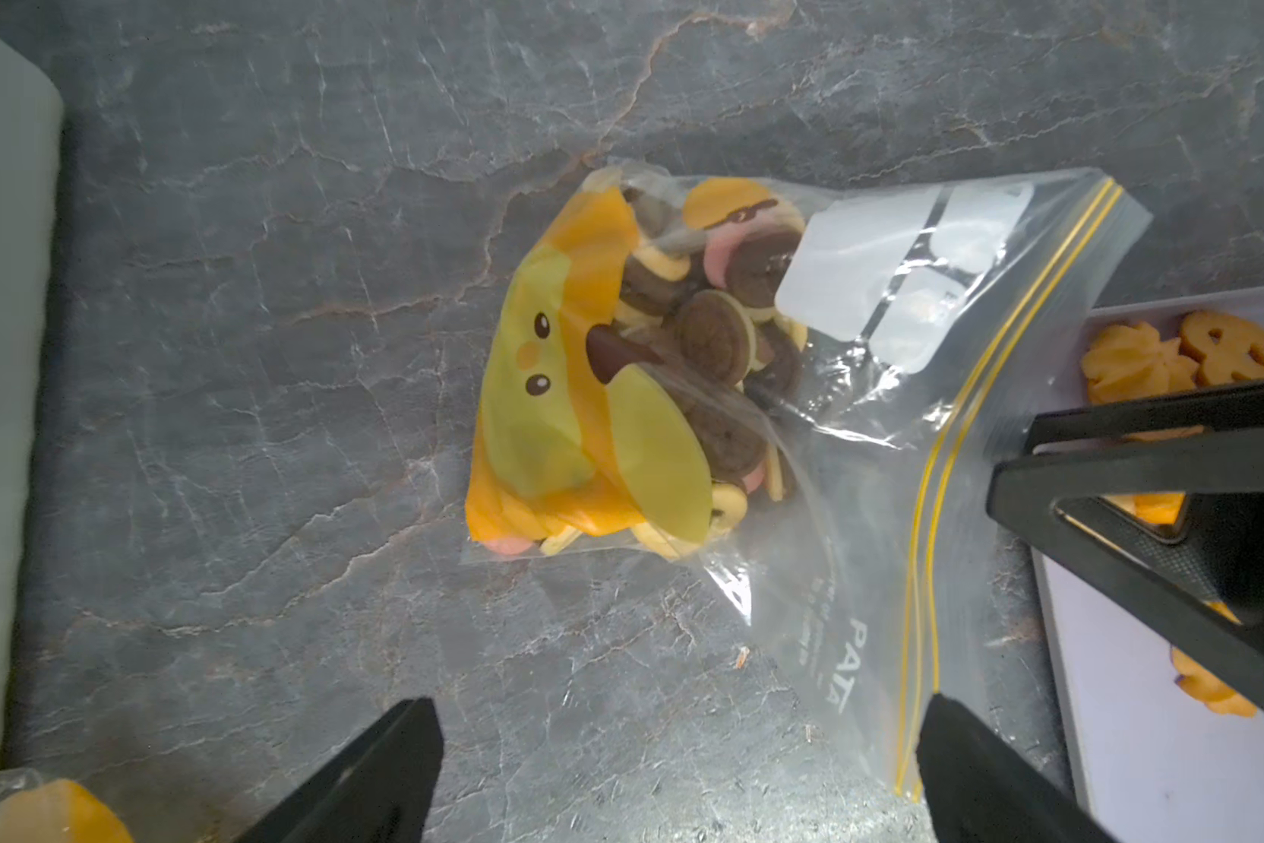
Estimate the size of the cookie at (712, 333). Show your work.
Physical size: about 2.7 cm
Opposite edges: (684, 305), (749, 370)
Size in the image = sqrt((749 - 684)^2 + (370 - 305)^2) = 92 px
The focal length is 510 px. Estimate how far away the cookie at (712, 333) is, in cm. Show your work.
Depth = focal length * physical size / size in the image = 510 * 2.7 / 92 = 15.0 cm
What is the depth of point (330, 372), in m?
0.205
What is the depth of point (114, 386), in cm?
19.9
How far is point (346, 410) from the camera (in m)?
0.205
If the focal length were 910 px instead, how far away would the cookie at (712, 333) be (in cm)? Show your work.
Depth = focal length * physical size / size in the image = 910 * 2.7 / 92 = 26.7 cm
